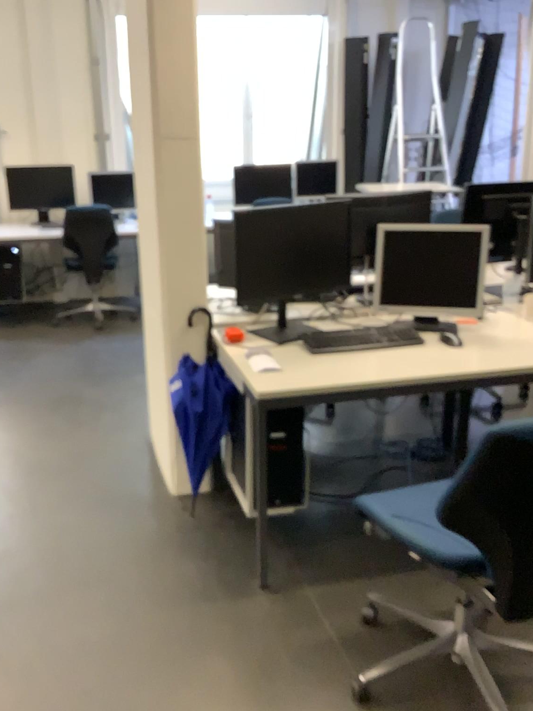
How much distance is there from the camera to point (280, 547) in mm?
2867

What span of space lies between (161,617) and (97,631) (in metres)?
0.21

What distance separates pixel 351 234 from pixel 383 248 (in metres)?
0.24

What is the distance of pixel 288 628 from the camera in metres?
2.40

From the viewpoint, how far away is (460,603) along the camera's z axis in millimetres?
2423

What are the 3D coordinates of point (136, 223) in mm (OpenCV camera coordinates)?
(-517, -525, 3011)

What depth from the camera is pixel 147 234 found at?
297 cm

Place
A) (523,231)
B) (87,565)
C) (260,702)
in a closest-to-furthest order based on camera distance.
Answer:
(260,702)
(87,565)
(523,231)

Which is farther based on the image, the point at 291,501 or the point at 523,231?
the point at 523,231

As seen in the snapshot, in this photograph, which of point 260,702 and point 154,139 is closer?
point 260,702

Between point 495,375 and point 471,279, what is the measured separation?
567 mm

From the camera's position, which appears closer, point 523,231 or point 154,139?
point 154,139

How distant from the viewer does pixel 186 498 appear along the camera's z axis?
326cm

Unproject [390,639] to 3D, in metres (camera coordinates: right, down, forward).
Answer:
(0.39, 0.88, 2.35)

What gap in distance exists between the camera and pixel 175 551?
2843mm

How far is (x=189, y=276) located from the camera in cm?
304

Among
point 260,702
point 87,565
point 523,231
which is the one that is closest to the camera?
point 260,702

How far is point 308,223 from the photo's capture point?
298cm

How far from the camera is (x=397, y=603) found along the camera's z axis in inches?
96.8

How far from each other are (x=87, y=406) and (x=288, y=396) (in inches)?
84.4

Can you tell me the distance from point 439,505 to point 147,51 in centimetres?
192

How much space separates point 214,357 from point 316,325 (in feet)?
1.41

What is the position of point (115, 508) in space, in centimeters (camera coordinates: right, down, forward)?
(-64, 65, 316)
